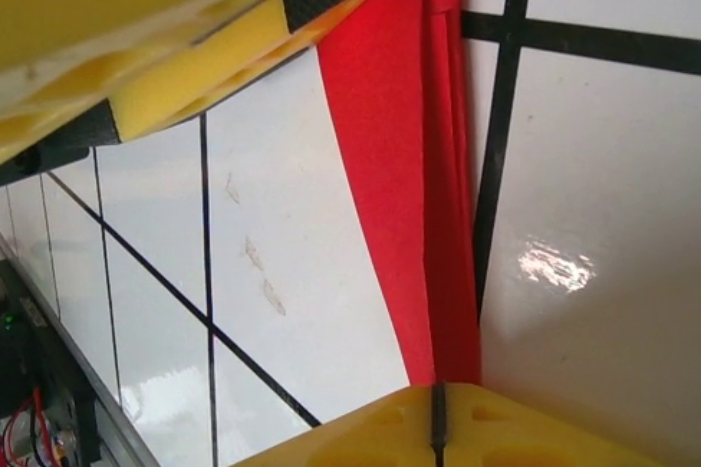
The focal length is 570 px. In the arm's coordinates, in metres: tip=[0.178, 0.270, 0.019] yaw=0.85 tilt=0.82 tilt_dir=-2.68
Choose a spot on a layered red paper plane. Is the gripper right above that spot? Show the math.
Layered red paper plane: at (400, 158)
Spot straight below the gripper: (481, 393)
Error right in the image ~ -0.014 m
Error up in the image ~ 0.041 m
Image right, in the arm's axes = (cos(yaw), sin(yaw)) = (cos(0.85), sin(0.85)) = (0.660, 0.751)
Image up, in the arm's axes = (-sin(yaw), cos(yaw)) = (-0.751, 0.660)
Move = error right * image right + error up * image up = -0.014 * (0.660, 0.751) + 0.041 * (-0.751, 0.660) = (-0.040, 0.017) m
New position = tip + move = (0.178, 0.270) + (-0.040, 0.017) = (0.138, 0.287) m
Length of the move = sqrt((-0.040)**2 + 0.017**2) = 0.043 m
Lined up (within 0.02 m)? 0.043 >= 0.02, so no
